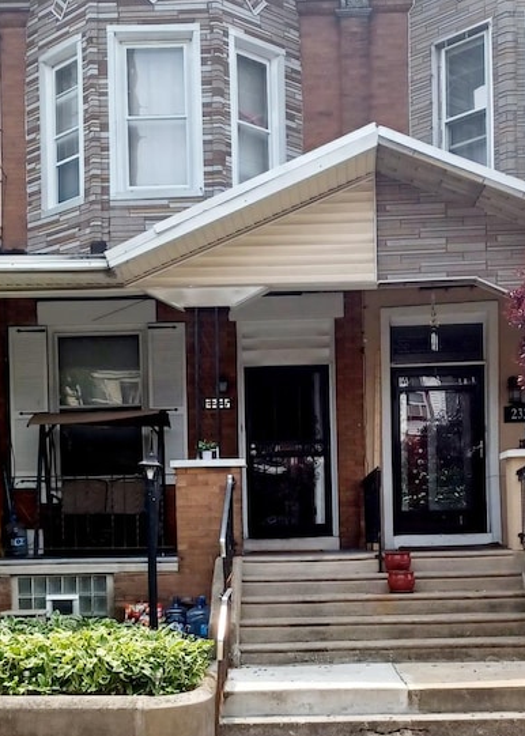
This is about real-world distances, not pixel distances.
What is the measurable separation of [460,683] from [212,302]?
439 centimetres

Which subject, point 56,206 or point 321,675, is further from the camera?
point 56,206

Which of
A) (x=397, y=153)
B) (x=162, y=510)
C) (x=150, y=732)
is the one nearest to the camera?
(x=150, y=732)

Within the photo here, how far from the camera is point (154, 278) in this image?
1023 cm

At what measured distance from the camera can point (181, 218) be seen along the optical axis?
32.4 feet

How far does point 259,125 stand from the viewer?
12688mm

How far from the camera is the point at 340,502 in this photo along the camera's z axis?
11837 millimetres

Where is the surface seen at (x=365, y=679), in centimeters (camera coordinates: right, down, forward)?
(80, 244, 807)

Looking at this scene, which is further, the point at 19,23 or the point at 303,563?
the point at 19,23

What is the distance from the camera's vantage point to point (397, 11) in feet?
42.4

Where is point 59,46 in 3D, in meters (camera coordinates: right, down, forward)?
(-2.45, -3.86, 12.57)

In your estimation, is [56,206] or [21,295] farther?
[56,206]

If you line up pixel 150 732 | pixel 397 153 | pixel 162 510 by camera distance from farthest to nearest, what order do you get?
pixel 162 510 > pixel 397 153 > pixel 150 732

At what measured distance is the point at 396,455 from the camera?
471 inches

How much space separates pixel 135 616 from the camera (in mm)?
9802

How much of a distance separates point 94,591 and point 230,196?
414cm

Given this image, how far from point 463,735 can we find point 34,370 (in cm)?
672

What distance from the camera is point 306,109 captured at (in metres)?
12.8

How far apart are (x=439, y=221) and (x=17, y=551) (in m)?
5.56

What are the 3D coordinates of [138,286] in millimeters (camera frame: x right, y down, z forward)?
(-1229, -805, 10265)

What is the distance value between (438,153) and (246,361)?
3.50 meters

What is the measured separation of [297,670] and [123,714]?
212cm

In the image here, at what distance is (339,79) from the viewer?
42.2 ft
